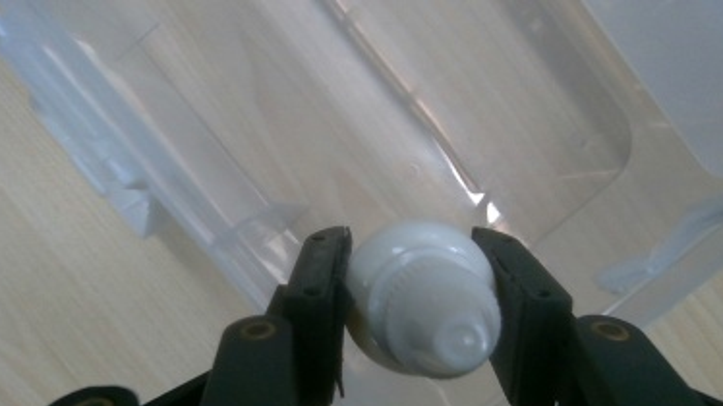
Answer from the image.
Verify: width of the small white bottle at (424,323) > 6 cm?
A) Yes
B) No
B
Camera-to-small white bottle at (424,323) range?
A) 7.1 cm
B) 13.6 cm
A
